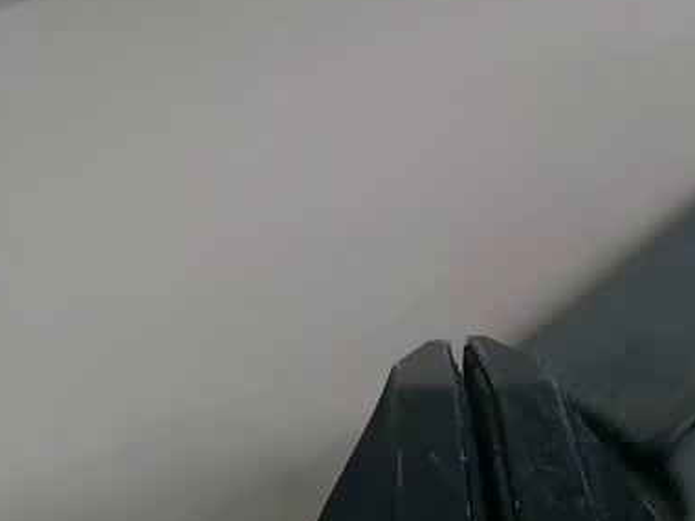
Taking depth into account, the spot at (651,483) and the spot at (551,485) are 2in apart.
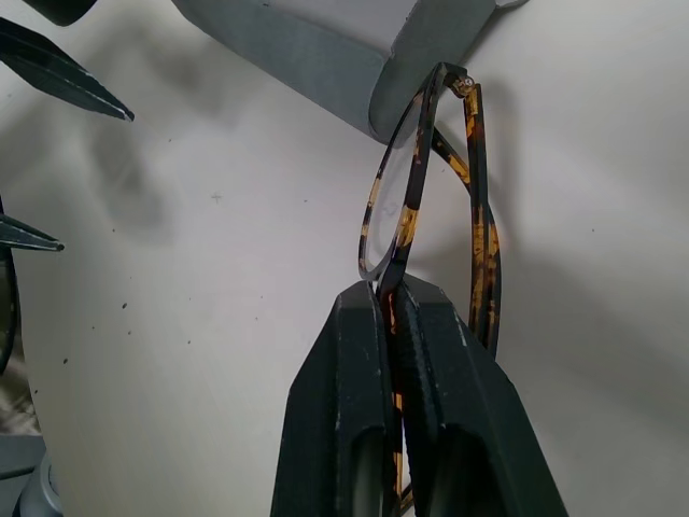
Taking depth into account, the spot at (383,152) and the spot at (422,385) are 4in apart.
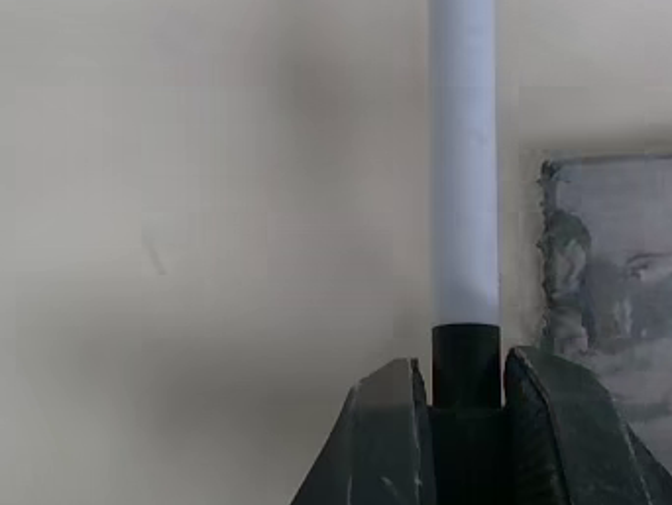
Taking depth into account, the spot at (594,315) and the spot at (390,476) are 2in apart.
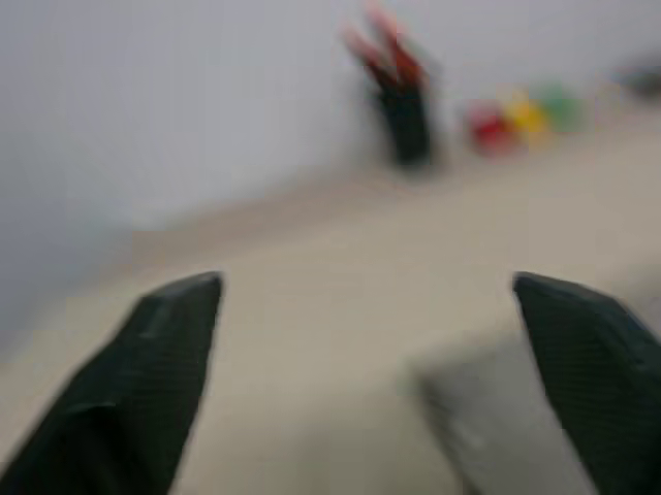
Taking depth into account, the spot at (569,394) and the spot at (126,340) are 3in apart.
